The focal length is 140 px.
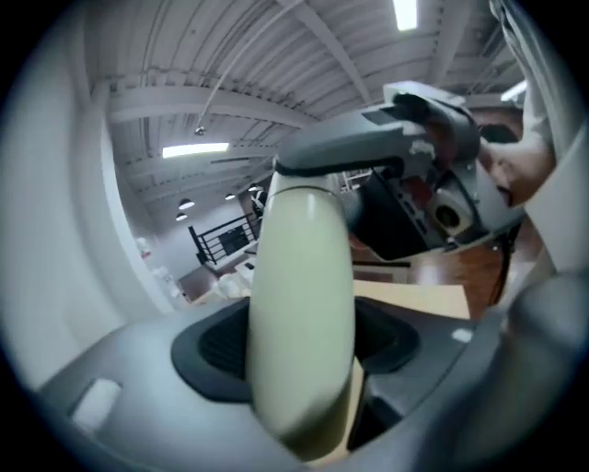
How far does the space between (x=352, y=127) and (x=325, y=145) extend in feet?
0.059

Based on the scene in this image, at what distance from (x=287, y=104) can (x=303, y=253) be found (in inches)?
130.55

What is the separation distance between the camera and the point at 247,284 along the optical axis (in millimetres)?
587

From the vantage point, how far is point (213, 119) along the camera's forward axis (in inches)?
73.46

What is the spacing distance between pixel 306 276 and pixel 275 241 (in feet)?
0.082

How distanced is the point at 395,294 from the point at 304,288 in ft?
1.283

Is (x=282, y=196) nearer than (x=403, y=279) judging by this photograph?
Yes

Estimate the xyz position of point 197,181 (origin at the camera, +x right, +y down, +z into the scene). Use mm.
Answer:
(-3230, -1612, 3881)

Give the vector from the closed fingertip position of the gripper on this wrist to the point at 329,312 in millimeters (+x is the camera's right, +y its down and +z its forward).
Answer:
(8, -15, -52)

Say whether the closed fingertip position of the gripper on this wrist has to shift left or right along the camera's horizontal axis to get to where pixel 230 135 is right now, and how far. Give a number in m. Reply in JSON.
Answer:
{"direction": "left", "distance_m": 1.515}

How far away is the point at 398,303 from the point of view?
0.279m

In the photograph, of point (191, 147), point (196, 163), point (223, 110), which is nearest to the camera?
point (223, 110)

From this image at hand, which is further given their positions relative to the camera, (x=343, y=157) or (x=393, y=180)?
(x=393, y=180)

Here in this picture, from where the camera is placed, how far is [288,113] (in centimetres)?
232.0

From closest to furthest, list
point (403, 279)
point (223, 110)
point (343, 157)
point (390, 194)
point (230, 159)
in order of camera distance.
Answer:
point (343, 157) → point (390, 194) → point (403, 279) → point (223, 110) → point (230, 159)

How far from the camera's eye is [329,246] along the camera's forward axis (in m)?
0.072

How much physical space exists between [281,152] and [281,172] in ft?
0.044

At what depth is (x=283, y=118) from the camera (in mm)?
2239

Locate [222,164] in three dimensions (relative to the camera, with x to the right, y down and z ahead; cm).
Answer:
(-224.4, -201.0, 374.0)

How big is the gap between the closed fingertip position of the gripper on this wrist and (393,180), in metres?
0.132

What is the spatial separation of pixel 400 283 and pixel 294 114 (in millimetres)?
3374

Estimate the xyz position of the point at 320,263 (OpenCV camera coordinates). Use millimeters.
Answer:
(13, 16, 67)

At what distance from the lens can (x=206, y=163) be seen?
3260 mm

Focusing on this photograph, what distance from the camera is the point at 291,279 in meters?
0.064

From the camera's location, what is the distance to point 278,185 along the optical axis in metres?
0.090

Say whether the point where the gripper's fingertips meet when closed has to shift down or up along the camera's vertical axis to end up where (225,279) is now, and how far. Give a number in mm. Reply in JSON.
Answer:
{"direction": "down", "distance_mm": 141}

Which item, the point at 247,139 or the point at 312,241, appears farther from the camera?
the point at 247,139
